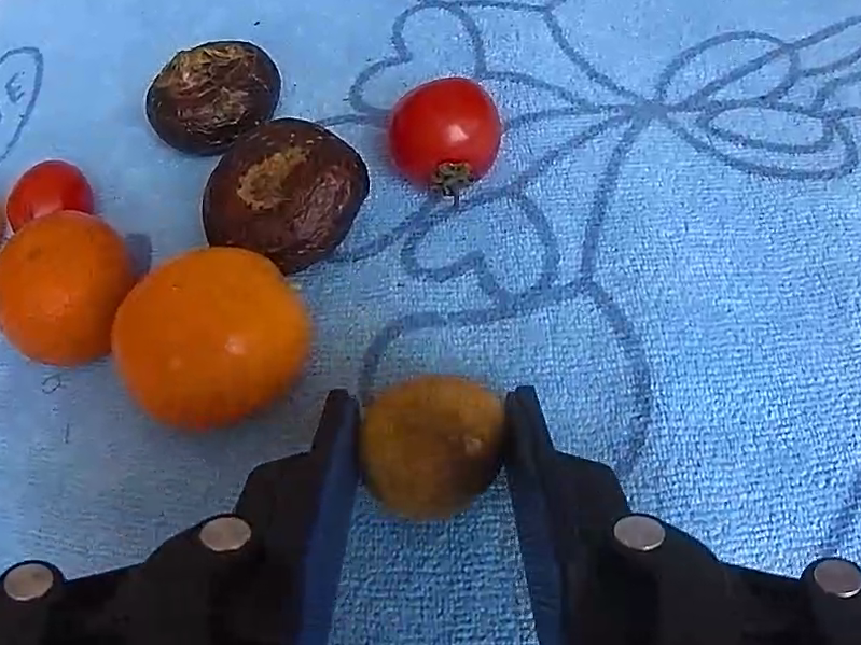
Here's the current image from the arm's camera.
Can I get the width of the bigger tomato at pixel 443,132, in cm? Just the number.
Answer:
3
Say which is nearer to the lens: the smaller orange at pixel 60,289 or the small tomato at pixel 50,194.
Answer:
smaller orange
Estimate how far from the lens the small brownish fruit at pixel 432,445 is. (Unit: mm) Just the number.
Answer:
106
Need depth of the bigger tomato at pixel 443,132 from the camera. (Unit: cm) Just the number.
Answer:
15
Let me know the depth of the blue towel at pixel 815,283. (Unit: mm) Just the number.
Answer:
135
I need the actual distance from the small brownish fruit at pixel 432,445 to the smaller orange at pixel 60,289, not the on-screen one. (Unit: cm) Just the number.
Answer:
9
